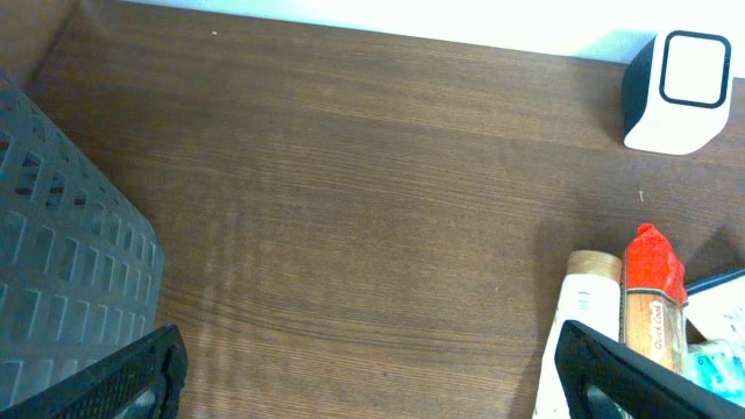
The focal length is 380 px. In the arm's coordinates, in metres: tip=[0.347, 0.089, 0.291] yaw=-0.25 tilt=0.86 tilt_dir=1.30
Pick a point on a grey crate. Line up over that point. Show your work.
Grey crate: pixel (82, 254)
Spot straight below the gripper: (367, 363)
Gap right in the image ≈ -0.203 m
Gap up in the image ≈ 0.068 m
Image right, in the arm's axes = (cos(yaw), sin(yaw)) = (cos(-0.25), sin(-0.25)) = (0.969, -0.247)
Image up, in the arm's axes = (-sin(yaw), cos(yaw)) = (0.247, 0.969)
Move = gap right * image right + gap up * image up = -0.203 * (0.969, -0.247) + 0.068 * (0.247, 0.969) = (-0.180, 0.116) m
New position = tip + move = (0.347, 0.089) + (-0.180, 0.116) = (0.167, 0.205) m
Distance to move = sqrt((-0.180)^2 + 0.116^2) = 0.214 m
Lined up already (within 0.02 m)? 0.214 >= 0.02, so no
